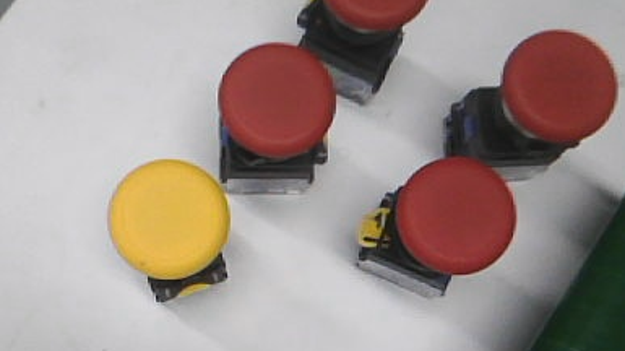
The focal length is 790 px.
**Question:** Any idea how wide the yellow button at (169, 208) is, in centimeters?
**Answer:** 3.7 cm

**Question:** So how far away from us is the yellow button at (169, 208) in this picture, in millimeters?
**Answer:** 248 mm

